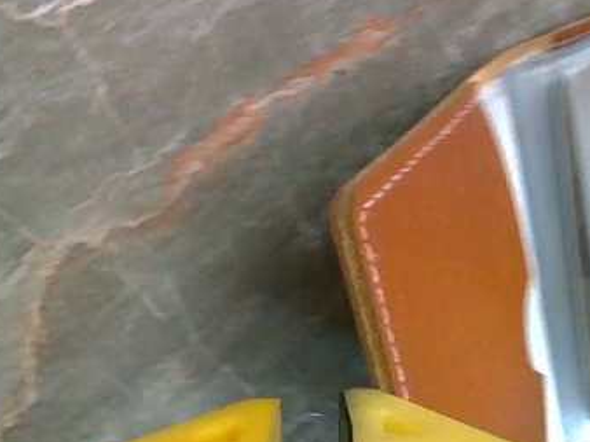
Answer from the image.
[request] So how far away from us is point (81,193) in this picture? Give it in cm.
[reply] The camera is 9.7 cm from point (81,193).
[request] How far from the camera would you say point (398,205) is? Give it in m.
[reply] Approximately 0.100 m.
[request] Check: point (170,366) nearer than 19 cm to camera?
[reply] yes
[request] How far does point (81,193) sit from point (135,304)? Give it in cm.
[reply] 1.9 cm
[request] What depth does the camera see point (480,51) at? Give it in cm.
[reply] Depth: 14.4 cm.
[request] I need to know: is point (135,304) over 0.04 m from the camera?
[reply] yes
